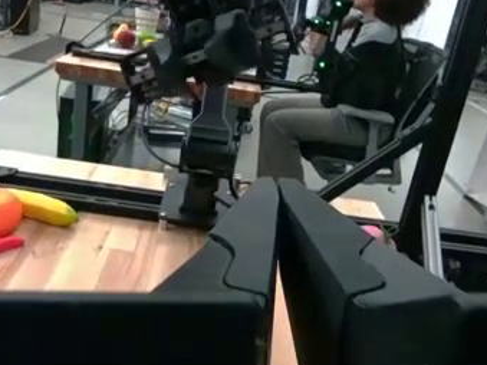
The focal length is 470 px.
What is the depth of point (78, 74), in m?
1.688
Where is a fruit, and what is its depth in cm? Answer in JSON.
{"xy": [45, 209], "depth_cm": 69.0}
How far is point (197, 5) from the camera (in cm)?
54.7
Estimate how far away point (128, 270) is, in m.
0.630
